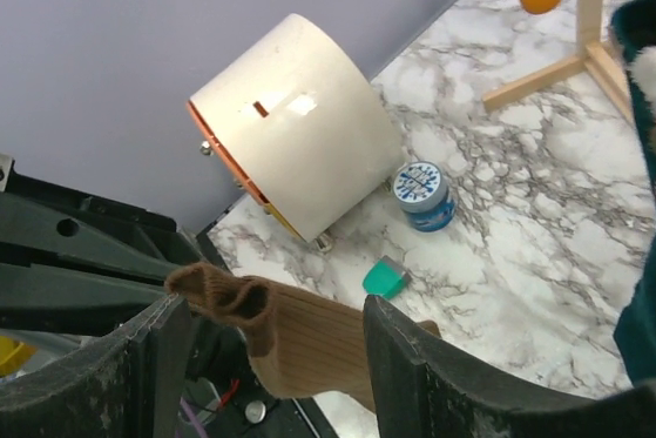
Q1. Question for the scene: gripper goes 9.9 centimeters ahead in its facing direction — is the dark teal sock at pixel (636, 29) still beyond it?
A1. nope

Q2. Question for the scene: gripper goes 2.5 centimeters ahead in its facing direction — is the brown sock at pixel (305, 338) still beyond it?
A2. nope

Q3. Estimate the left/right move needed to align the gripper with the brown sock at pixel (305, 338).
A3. 0.5 inches to the right

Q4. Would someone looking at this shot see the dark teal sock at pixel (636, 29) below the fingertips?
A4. nope

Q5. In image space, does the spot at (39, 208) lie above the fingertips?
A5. yep

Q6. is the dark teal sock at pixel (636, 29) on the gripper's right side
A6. yep

